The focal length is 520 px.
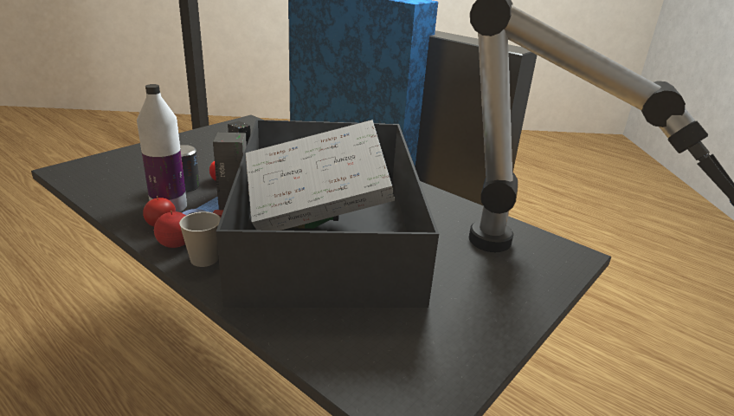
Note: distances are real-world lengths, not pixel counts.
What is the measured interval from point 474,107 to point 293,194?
1361mm

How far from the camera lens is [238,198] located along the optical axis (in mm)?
1130

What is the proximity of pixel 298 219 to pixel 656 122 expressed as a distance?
0.781 metres

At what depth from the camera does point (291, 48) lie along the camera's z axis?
267.4 cm

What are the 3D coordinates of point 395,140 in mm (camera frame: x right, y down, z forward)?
(81, -193, 1500)

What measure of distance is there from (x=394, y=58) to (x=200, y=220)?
1407 mm

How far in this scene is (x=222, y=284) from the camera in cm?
97.6

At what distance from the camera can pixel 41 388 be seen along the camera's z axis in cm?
174.9

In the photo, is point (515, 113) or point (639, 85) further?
point (515, 113)

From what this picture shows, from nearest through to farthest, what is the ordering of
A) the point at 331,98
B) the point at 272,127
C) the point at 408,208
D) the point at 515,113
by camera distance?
the point at 408,208, the point at 272,127, the point at 515,113, the point at 331,98

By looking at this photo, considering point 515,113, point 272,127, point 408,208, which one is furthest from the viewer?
point 515,113

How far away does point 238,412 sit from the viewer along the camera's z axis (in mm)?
1711

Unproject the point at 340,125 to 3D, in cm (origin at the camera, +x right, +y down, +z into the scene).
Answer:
(-7.4, -23.2, 146.6)

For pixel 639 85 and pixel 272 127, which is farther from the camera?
pixel 272 127

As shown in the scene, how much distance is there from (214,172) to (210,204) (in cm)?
12.5

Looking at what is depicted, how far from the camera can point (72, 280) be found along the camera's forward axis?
7.440 feet

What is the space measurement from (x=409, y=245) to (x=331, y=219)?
344mm

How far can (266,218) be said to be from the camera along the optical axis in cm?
106.1

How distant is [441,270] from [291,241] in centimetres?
37.5

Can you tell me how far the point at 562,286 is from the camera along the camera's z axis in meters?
1.125

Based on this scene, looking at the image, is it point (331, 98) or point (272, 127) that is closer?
point (272, 127)

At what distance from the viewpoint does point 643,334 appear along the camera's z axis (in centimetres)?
216.8

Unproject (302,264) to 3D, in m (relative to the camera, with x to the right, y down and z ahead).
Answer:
(-0.119, 0.105, 0.967)
